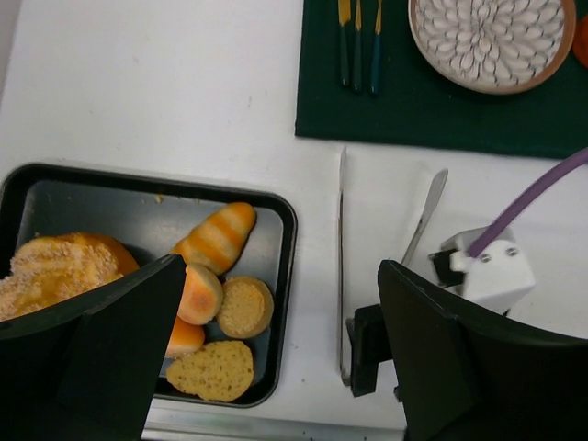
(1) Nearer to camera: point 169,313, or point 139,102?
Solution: Of point 169,313 and point 139,102, the lower depth value goes to point 169,313.
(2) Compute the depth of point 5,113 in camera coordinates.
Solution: The camera sees point 5,113 at a depth of 441 millimeters.
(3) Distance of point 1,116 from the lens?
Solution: Point 1,116 lies at roughly 440 millimeters from the camera.
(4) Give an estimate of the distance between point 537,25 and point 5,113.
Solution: Point 5,113 lies at a distance from point 537,25 of about 672 millimeters.
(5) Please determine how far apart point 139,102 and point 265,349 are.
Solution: Point 139,102 and point 265,349 are 338 millimeters apart.
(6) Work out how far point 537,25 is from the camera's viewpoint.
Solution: The distance from the camera to point 537,25 comes out to 451 millimeters.
